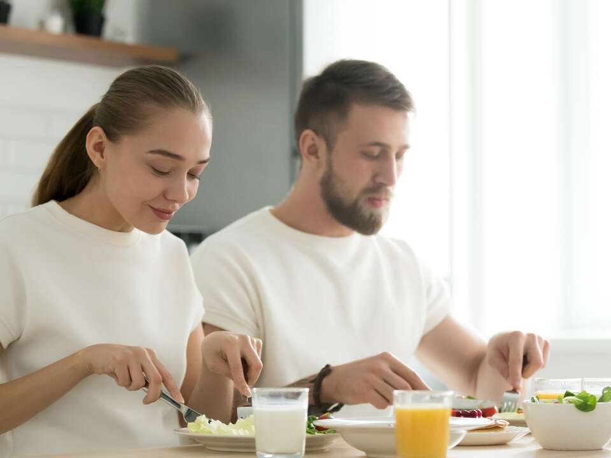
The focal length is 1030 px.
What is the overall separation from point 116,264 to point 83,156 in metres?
0.21

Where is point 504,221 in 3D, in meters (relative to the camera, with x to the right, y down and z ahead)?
(0.64, -0.02, 3.34)

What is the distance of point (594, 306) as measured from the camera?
10.8 feet

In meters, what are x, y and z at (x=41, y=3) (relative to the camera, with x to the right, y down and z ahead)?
(-1.04, -0.89, 4.08)

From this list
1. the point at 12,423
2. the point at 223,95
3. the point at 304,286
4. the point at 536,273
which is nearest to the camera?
the point at 12,423

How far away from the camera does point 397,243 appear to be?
2.55 meters

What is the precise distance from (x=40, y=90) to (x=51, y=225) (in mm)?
2401

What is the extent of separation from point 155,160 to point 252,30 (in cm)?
218

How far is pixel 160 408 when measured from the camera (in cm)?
187

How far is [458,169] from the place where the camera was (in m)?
3.41

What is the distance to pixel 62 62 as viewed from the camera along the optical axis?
4.15m

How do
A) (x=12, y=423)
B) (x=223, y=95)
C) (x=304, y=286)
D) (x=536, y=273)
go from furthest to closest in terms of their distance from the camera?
1. (x=223, y=95)
2. (x=536, y=273)
3. (x=304, y=286)
4. (x=12, y=423)

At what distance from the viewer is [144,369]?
147 cm

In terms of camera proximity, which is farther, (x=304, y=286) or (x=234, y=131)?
(x=234, y=131)

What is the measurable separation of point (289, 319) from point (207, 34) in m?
2.10

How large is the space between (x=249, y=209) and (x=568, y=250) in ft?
3.84

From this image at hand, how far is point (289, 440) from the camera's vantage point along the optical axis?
1285 mm

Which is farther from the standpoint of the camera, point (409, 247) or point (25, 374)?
point (409, 247)

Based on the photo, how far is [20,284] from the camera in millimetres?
1748

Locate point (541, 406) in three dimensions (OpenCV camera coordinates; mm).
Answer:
(325, 244, 1419)

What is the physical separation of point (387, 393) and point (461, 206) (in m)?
1.84

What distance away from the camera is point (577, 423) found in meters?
1.40

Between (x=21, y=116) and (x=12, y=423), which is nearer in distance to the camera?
(x=12, y=423)
